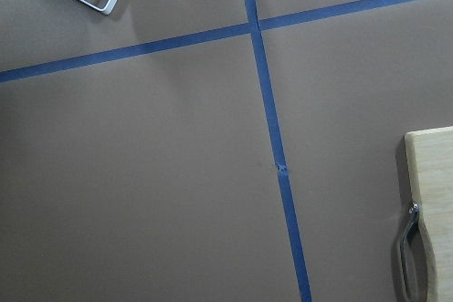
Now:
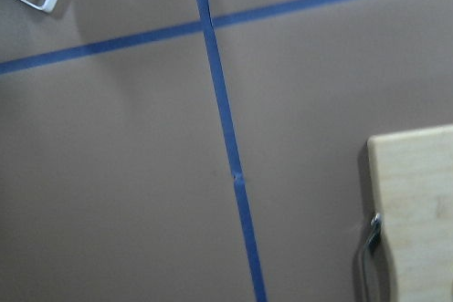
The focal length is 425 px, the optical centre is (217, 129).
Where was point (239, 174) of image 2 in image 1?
[283, 166]
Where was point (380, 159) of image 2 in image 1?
[418, 151]
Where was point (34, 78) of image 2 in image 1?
[92, 75]
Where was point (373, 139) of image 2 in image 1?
[410, 133]
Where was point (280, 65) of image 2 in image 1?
[323, 64]
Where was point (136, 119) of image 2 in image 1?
[187, 113]
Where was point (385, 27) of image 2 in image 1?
[420, 30]
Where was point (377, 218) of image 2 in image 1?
[415, 208]
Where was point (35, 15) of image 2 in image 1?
[94, 16]
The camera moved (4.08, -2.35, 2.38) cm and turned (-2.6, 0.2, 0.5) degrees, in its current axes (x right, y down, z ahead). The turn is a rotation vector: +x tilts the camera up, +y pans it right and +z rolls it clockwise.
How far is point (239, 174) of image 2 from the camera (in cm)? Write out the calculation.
Match in image 1: (283, 166)
Lens distortion: small
Without the rotation = (283, 166) rotated by (2.6, -0.2, -0.5) degrees = (282, 146)
Disparity in x = 282 - 239 = 43 px
Pixels from centre = 282 - 217 = 65 px
Depth = (focal length × move right - pixels from centre × move ahead) / disparity = (425 × 4.08 - 65 × 2.38) / 43 = (1734 - 154.7) / 43 = 1579.3 / 43 = 36.7 cm
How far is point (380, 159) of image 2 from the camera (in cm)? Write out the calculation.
Match in image 1: (418, 151)
Lens distortion: small
Without the rotation = (418, 151) rotated by (2.6, -0.2, -0.5) degrees = (416, 130)
Disparity in x = 416 - 380 = 36 px
Pixels from centre = 416 - 217 = 199 px
Depth = (focal length × move right - pixels from centre × move ahead) / disparity = (425 × 4.08 - 199 × 2.38) / 36 = (1734 - 473.62) / 36 = 1260.38 / 36 = 35.0 cm
